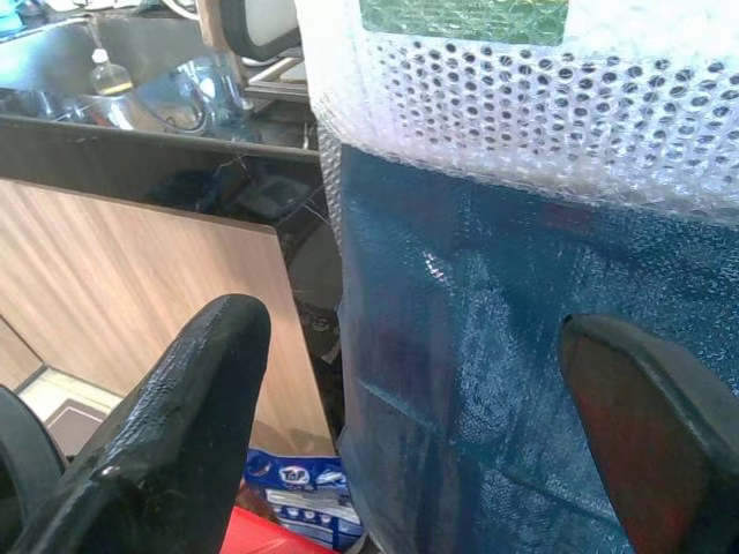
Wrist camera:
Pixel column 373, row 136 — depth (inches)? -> Along the camera's viewing axis, pixel column 373, row 136 is 9.4 in out.
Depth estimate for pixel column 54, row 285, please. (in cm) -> The camera sees pixel column 54, row 285 at a depth of 83.6 cm.
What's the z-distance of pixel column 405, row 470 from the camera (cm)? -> The distance from the camera to pixel column 405, row 470 is 40.3 cm.
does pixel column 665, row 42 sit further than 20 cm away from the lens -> Nope
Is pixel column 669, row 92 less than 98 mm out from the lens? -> Nope
